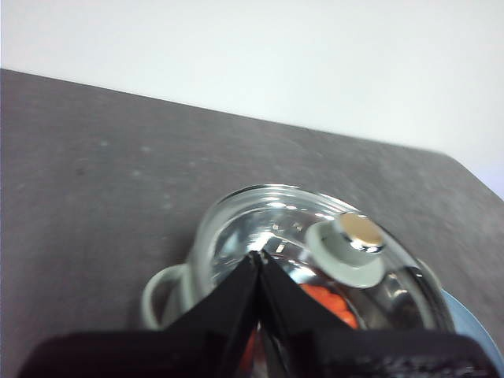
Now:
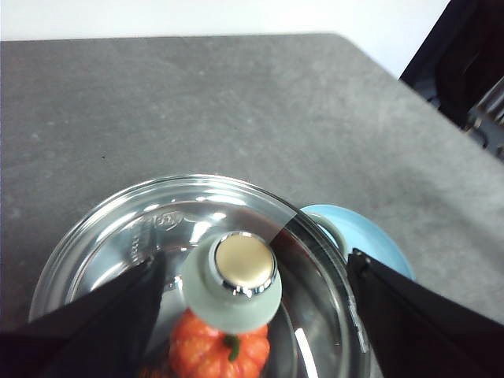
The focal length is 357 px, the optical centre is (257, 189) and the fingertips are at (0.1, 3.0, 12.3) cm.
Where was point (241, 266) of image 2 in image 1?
[357, 231]
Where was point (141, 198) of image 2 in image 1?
[270, 197]
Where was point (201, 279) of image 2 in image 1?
[321, 243]
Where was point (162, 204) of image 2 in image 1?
[287, 206]
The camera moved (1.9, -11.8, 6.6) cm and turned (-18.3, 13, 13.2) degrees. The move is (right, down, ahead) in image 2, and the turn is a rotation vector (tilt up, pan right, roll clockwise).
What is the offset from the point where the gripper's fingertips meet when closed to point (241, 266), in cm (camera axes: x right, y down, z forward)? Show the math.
In image 1: (357, 231)
Lens distortion: small
Without the rotation = (357, 231) rotated by (18.3, -13, -13.2) degrees = (268, 102)
Disparity in y = 102 - 266 = -164 px
Pixels from centre = 102 - 189 = -87 px
Depth = (focal length × move down - pixels from centre × move ahead) / disparity = (357 × (-11.8) - (-87) × 6.6) / (-164) = (-4212.6 - (-574.2)) / (-164) = -3638.4 / (-164) = 22.2 cm
Right of the camera = (x - centre x) × depth / focal length = (241 - 257) × 22.2 / 357 = -1.0 cm
Down from the camera = (y - centre y) × depth / focal length = (266 - 189) × 22.2 / 357 = 4.8 cm
Offset = (right, down, depth) - fingertips = (-1.0, 4.8, 22.2) - (0.1, 3.0, 12.3) = (-1.1, 1.8, 9.9) cm
If I closed now, would that point be between the fingertips? no
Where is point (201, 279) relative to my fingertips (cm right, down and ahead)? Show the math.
In image 1: (321, 243)
Lens distortion: small
Without the rotation = (321, 243) rotated by (18.3, -13, -13.2) degrees = (237, 122)
Disparity in y = 122 - 279 = -157 px
Pixels from centre = 122 - 189 = -67 px
Depth = (focal length × move down - pixels from centre × move ahead) / disparity = (357 × (-11.8) - (-67) × 6.6) / (-157) = (-4212.6 - (-442.2)) / (-157) = -3770.4 / (-157) = 24.0 cm
Right of the camera = (x - centre x) × depth / focal length = (201 - 257) × 24.0 / 357 = -3.8 cm
Down from the camera = (y - centre y) × depth / focal length = (279 - 189) × 24.0 / 357 = 6.1 cm
Offset = (right, down, depth) - fingertips = (-3.8, 6.1, 24.0) - (0.1, 3.0, 12.3) = (-3.9, 3.1, 11.7) cm
If I closed now, would that point be between the fingertips? no
